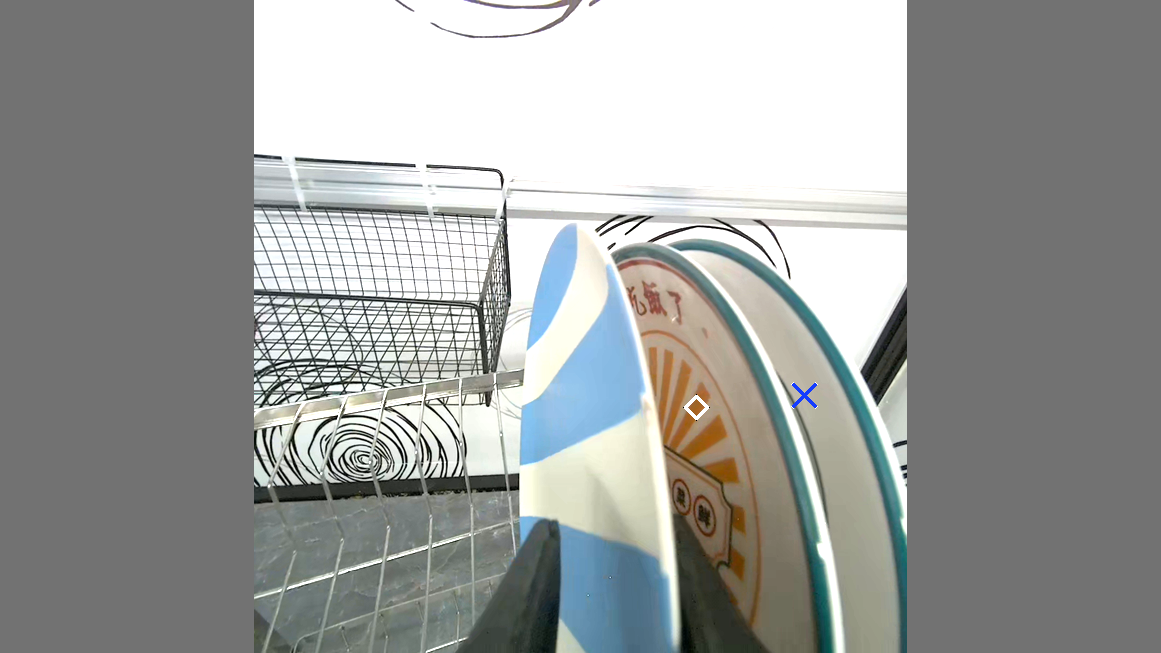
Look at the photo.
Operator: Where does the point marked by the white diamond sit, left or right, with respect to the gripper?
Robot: right
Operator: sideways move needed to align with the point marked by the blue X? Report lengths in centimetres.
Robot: 5.6 centimetres right
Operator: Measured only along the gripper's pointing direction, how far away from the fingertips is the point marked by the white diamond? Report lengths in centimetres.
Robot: about 3.5 centimetres
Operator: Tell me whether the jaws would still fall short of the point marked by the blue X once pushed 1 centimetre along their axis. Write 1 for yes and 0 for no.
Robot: 1
